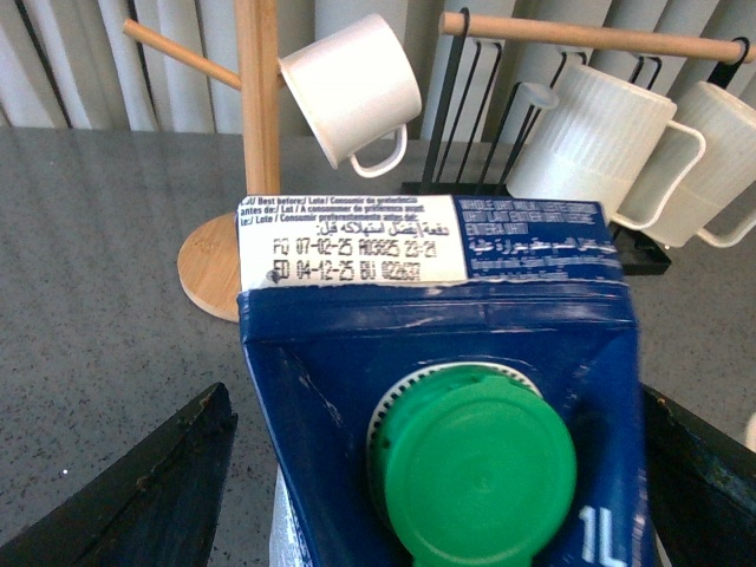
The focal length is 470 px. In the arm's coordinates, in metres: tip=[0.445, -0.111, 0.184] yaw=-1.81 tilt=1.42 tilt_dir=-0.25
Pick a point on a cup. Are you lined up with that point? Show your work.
Cup: pixel (352, 85)
Going straight down, the gripper lands at: (419, 389)
Offset right in the picture ≈ -0.025 m
Offset up in the picture ≈ 0.208 m
Picture right, in the arm's axes = (cos(yaw), sin(yaw)) = (cos(-1.81), sin(-1.81)) = (-0.237, -0.972)
Picture up, in the arm's axes = (-sin(yaw), cos(yaw)) = (0.972, -0.237)
Move = offset right × picture right + offset up × picture up = -0.025 × (-0.237, -0.972) + 0.208 × (0.972, -0.237) = (0.208, -0.025) m
Goal = tip + move = (0.445, -0.111) + (0.208, -0.025) = (0.653, -0.136) m
Distance to move = √(0.208² + (-0.025)²) = 0.209 m
Lined up (within 0.02 m)? 0.209 ≥ 0.02, so no
